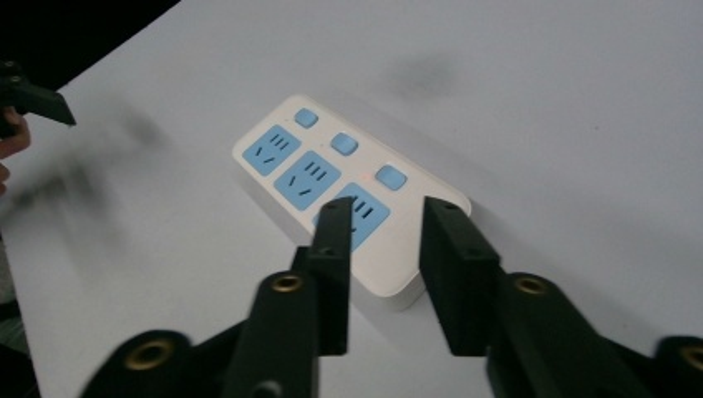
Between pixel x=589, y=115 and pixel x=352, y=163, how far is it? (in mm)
Just about 150 millimetres.
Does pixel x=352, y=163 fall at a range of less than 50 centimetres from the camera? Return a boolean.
true
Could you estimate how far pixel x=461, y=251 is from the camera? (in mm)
The camera is 73 millimetres from pixel x=461, y=251.
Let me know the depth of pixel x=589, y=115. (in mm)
The camera is 221 millimetres from pixel x=589, y=115.
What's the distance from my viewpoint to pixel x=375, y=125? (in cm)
About 27.2 centimetres.
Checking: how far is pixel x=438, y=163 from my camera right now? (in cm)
It's about 23.7 centimetres away.
